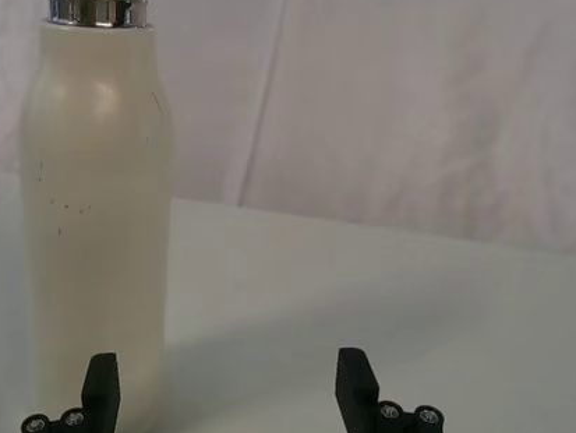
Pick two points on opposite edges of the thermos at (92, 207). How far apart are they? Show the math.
True span ≈ 6.4 cm
Endpoints: (24, 207), (170, 207)
Apparent span = 170 - 24 = 146 px
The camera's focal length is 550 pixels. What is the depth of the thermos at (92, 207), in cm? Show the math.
Depth = focal length * true span / apparent span = 550 * 6.4 / 146 = 24.1 cm
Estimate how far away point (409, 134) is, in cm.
55.6
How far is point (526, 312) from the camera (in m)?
0.418
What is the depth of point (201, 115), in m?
0.591
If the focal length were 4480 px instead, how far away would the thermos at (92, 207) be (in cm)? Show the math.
Depth = focal length * true span / apparent span = 4480 * 6.4 / 146 = 196.4 cm
